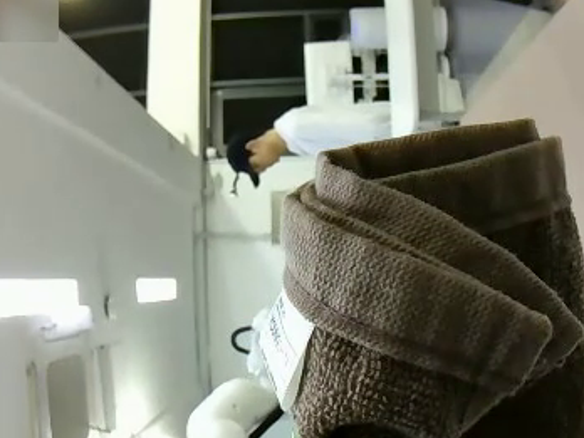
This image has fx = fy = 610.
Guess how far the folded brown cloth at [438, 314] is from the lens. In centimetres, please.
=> About 10 centimetres
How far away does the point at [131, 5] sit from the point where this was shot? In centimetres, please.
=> About 567 centimetres
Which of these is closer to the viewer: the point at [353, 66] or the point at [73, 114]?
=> The point at [73, 114]
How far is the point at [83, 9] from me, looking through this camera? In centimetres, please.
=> About 558 centimetres
